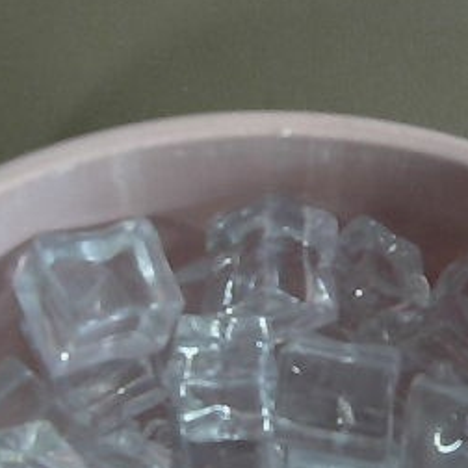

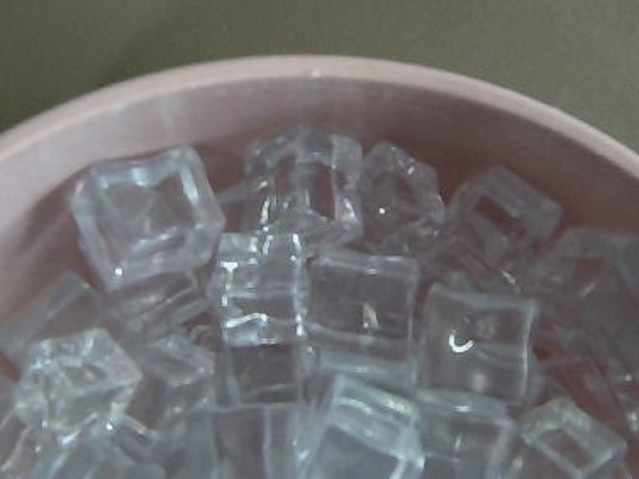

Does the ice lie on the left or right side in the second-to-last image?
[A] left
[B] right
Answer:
A
